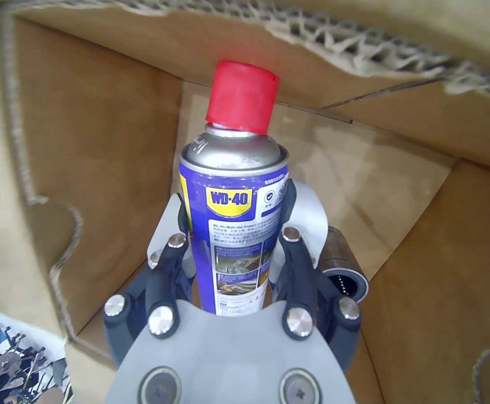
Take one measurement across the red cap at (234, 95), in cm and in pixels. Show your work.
True size ≈ 3.0 cm
Endpoints: (211, 91), (273, 104)
Size in pixels = sqrt((273 - 211)^2 + (104 - 91)^2) = 63 px
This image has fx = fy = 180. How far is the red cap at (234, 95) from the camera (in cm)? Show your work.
Distance = focal length * true size / size in pixels = 180 * 3.0 / 63 = 8.6 cm
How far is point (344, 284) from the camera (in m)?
0.17
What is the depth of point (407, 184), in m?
0.18
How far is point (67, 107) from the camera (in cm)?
8.7
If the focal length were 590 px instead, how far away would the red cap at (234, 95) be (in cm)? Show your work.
Distance = focal length * true size / size in pixels = 590 * 3.0 / 63 = 28.1 cm
